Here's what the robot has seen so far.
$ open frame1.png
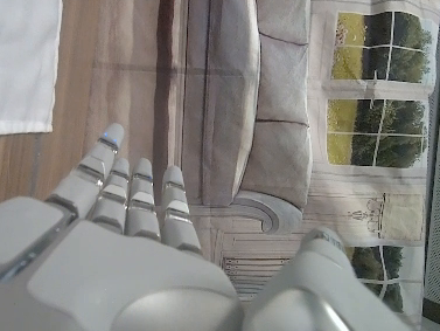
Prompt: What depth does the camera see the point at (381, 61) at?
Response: 28.6 in.

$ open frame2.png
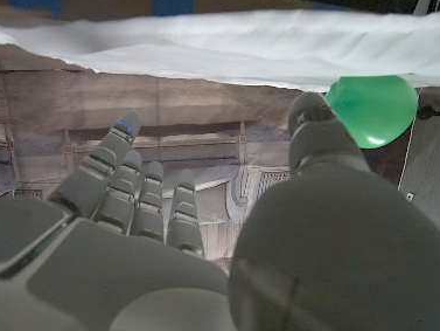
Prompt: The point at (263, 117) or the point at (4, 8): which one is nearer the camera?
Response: The point at (4, 8).

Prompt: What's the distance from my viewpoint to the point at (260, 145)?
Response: 40.0 in.

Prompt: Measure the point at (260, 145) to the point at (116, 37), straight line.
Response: 35.5 in.

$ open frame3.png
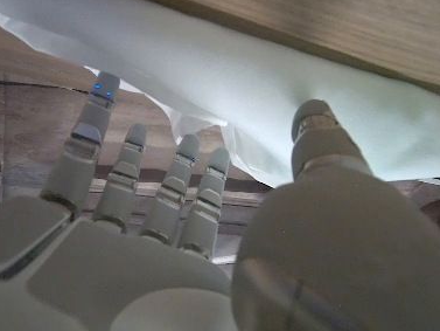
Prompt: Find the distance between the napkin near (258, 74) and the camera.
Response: 5.3 in.

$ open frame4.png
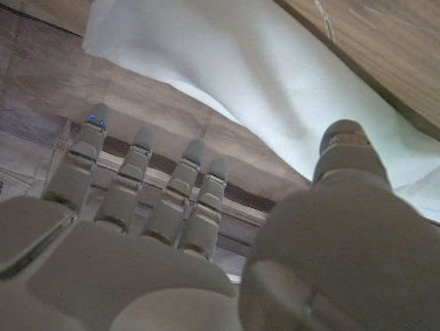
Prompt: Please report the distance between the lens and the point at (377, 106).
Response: 8.9 in.

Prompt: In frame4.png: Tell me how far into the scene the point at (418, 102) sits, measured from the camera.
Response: 8.9 in.

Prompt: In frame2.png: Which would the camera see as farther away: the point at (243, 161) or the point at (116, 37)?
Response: The point at (243, 161).

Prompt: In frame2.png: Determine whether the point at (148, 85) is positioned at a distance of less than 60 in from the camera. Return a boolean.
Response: True

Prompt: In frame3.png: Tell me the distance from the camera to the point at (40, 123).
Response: 23.3 in.

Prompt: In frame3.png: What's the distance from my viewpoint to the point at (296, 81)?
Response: 5.6 in.

